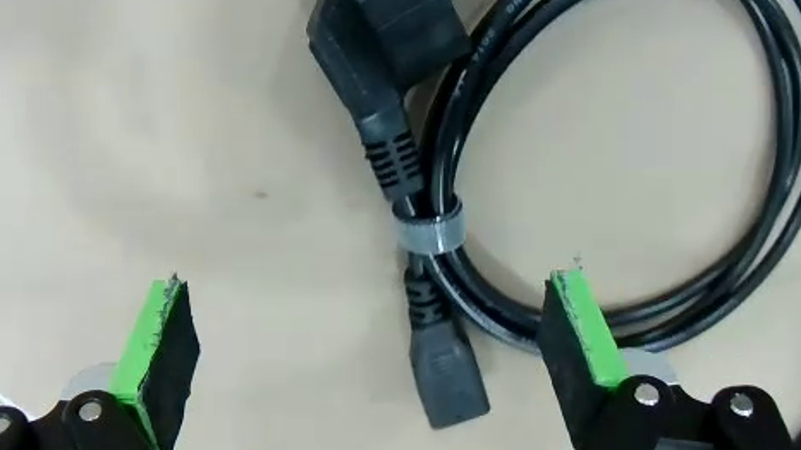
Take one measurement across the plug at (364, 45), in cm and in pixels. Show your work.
True size: about 3.3 cm
Edge pixels: (307, 23), (434, 72)
Size in pixels = sqrt((434 - 307)^2 + (72 - 23)^2) = 136 px
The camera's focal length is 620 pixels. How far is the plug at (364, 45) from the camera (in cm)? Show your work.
Distance = focal length * true size / size in pixels = 620 * 3.3 / 136 = 15.0 cm
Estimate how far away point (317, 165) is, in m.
0.185
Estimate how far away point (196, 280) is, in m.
0.198
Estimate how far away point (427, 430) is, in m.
0.233
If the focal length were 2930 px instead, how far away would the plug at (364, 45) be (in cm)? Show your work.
Distance = focal length * true size / size in pixels = 2930 * 3.3 / 136 = 71.1 cm
